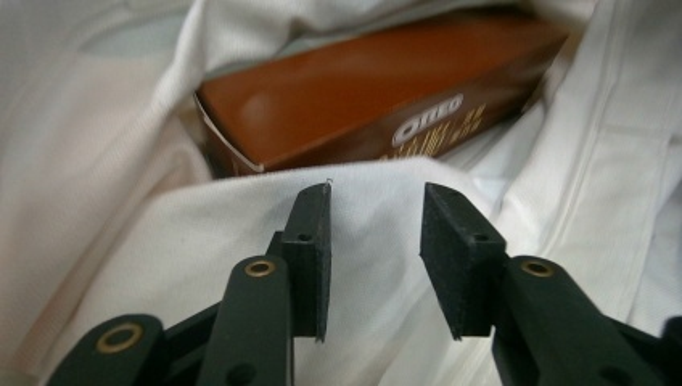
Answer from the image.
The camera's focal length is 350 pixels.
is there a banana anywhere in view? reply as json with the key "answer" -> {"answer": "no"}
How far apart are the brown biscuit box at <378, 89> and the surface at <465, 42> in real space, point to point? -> 6.2 cm.
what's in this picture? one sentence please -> a brown oreo box lies among folds of white fabric, with the two black jaws of a gripper in front of it.
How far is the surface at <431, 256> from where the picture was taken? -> 9.1 cm.
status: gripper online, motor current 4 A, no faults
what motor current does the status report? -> 4 A
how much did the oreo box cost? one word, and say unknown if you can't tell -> unknown
